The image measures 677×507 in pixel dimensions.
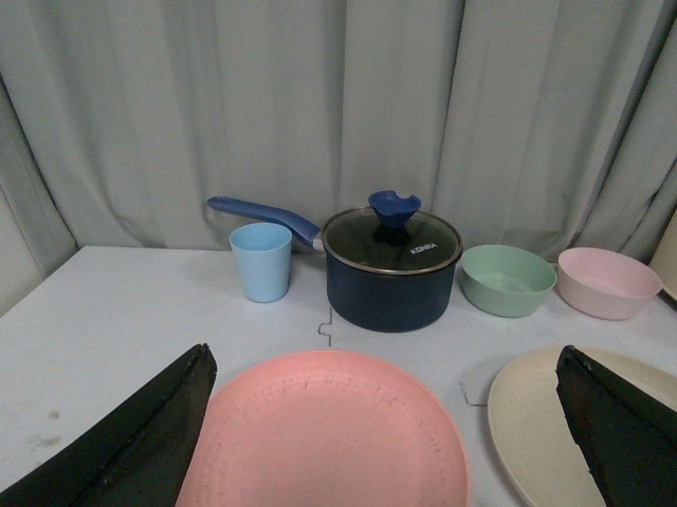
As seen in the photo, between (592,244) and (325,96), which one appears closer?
(325,96)

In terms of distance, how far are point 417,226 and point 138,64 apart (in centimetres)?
38.0

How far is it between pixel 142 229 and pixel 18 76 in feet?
0.788

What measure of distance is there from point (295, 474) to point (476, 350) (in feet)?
0.819

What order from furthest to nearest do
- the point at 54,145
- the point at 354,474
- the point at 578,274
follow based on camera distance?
the point at 578,274
the point at 54,145
the point at 354,474

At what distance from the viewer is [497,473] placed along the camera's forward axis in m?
0.349

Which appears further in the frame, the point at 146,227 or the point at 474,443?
the point at 146,227

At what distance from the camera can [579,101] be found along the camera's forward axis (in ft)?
1.665

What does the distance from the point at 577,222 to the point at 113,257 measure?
2.243 ft

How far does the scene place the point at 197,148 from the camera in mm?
553

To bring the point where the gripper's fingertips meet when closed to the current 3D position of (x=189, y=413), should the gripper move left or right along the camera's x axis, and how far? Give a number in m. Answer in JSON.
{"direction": "left", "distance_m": 0.040}

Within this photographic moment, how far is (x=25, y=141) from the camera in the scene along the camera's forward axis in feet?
1.805

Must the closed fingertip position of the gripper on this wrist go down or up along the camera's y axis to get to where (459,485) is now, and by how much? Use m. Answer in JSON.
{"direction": "down", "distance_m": 0.149}

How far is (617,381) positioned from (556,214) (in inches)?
22.83

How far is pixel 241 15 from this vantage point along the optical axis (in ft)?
1.491

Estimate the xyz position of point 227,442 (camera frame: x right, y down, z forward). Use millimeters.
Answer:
(-95, 157, 362)

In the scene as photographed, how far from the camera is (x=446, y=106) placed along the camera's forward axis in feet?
1.662

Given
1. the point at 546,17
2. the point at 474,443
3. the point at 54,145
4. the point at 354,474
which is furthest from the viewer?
the point at 54,145

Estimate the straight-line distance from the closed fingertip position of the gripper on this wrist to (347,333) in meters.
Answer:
0.408

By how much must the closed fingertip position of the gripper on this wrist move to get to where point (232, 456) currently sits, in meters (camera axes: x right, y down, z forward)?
(-0.097, 0.144, 0.251)

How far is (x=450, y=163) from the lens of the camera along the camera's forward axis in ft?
1.777

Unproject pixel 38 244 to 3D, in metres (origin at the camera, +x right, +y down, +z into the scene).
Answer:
(-0.419, -0.021, 0.585)

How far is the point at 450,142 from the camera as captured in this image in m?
0.525

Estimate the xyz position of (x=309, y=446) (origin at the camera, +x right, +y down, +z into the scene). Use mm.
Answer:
(-25, 162, 366)

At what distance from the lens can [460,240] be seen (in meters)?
0.513

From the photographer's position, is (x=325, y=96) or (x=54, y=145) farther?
(x=54, y=145)

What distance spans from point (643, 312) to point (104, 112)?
2.440ft
